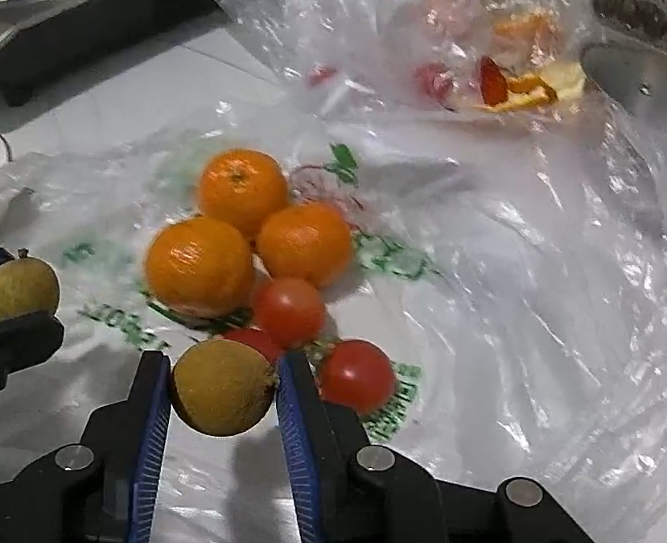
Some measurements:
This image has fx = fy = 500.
**Has the spot at pixel (180, 287) got more than 80 mm of space between it and the camera? Reply YES or NO.**
YES.

**Say the depth of the spot at pixel (107, 274). I need it in millimetres.**
Approx. 221 mm.

**Checking: how far is the spot at pixel (180, 287) from the spot at pixel (144, 477)? I need it in millimetres.**
Approx. 114 mm.

**The spot at pixel (320, 190): more than 500 mm from the lens or not? Reply YES or NO.**
NO.

**What depth would a depth sensor at the camera report for the spot at pixel (80, 196)? I need it in millimetres.**
Approx. 231 mm.

**How much distance separates the camera from the spot at pixel (144, 477)? I need it in millimetres.**
Approx. 77 mm.

**Which of the spot at pixel (34, 82) and the spot at pixel (23, 334) is the camera farther from?**
The spot at pixel (34, 82).

**How far from the spot at pixel (23, 334) is the spot at pixel (34, 82)? I need it in millimetres.**
Approx. 328 mm.

